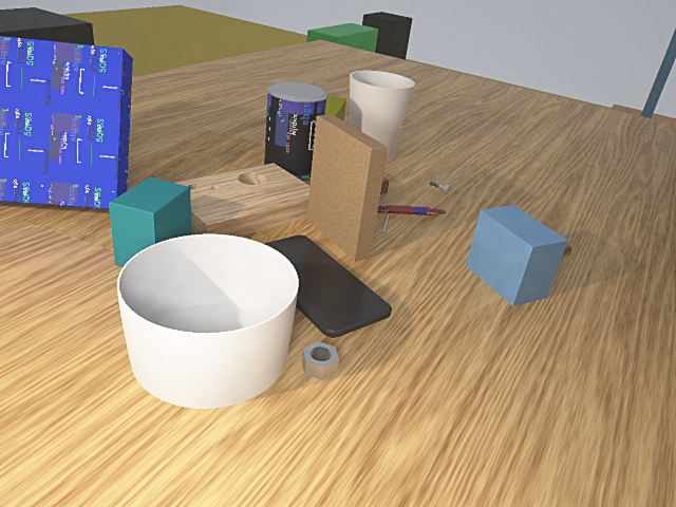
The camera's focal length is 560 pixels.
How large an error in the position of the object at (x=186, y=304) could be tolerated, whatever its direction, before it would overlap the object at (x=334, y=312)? 2.9 centimetres
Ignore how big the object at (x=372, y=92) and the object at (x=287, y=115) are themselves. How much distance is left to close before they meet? 6.0 centimetres
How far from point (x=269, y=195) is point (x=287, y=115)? 11.6 centimetres
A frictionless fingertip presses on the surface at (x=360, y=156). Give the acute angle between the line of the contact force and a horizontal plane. 0°
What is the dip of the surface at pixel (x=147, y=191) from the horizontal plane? 0°
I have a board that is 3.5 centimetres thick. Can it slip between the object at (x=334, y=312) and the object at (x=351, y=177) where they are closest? No
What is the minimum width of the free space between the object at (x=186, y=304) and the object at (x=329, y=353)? 1.1 centimetres
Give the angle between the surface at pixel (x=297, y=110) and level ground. 90°
